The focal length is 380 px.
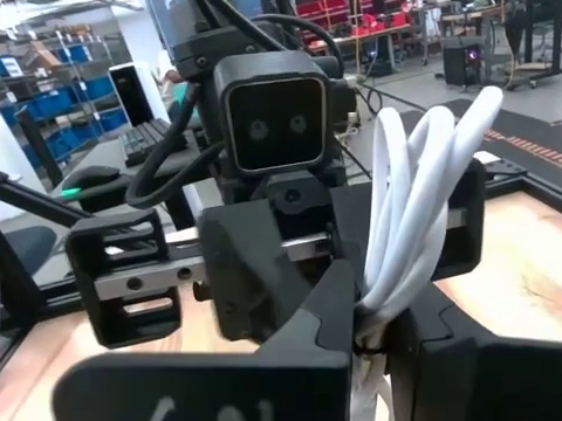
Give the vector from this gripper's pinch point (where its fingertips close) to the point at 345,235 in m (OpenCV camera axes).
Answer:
(0.003, -0.010, 0.034)

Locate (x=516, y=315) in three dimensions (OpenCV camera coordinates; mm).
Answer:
(227, 101, 340)

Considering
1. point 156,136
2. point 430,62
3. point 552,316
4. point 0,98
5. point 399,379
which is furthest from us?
point 430,62

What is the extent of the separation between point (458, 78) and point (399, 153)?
4.91m

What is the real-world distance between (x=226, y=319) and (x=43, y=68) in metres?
5.33

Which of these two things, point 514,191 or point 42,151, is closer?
point 514,191

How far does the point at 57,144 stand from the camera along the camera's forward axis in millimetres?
4563

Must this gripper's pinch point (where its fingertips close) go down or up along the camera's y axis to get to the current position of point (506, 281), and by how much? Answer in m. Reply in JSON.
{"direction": "down", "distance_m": 0.057}

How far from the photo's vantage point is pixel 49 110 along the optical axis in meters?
4.55

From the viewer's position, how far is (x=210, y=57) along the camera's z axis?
21.7cm

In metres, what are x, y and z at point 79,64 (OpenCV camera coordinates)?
(-2.343, -1.705, 4.690)

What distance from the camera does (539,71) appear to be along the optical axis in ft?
12.52

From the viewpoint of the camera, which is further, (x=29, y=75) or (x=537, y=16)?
(x=29, y=75)

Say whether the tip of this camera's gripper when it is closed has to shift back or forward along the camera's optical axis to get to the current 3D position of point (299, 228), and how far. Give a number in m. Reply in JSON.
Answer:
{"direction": "forward", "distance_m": 0.068}

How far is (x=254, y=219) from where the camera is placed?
150mm

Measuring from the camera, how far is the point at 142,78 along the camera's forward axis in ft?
5.55

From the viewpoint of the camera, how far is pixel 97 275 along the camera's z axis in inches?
6.36

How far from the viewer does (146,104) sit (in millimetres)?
1714

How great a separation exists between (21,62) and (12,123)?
2.306 feet

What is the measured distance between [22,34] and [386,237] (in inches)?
214.65

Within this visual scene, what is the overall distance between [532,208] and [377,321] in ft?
1.75

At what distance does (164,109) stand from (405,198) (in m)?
1.85

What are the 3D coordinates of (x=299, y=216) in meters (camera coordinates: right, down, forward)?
(0.009, 0.003, 0.174)

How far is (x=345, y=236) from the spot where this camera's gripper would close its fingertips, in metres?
0.04

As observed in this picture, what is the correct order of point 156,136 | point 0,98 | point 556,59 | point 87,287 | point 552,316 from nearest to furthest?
point 87,287
point 552,316
point 156,136
point 556,59
point 0,98

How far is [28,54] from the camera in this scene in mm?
4407

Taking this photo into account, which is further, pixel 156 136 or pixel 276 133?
pixel 156 136
